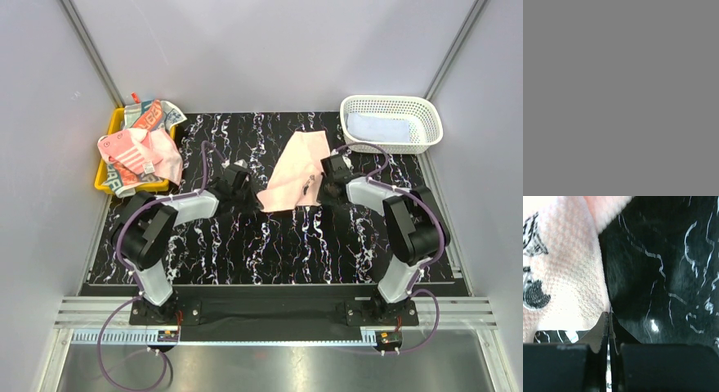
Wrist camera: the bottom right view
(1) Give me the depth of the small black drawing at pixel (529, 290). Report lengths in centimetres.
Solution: about 13.2 cm
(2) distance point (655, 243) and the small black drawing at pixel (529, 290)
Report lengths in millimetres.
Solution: about 112 mm
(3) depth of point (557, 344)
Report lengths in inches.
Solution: about 1.3 in
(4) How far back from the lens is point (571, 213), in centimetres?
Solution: about 11.8 cm
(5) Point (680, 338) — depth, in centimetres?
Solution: about 15.2 cm
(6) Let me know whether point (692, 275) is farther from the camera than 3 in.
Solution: yes
